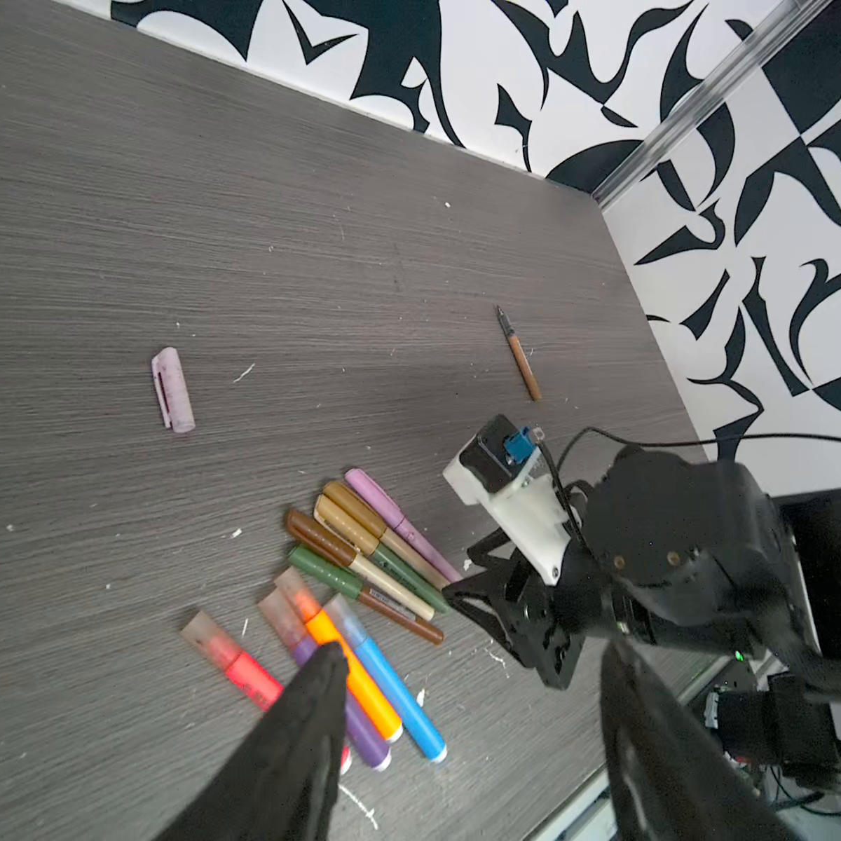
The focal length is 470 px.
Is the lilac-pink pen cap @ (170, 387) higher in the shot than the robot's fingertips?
yes

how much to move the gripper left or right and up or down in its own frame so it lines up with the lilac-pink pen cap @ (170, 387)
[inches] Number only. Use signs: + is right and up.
[-8.1, -2.0]

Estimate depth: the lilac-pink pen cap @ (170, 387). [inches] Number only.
12.9

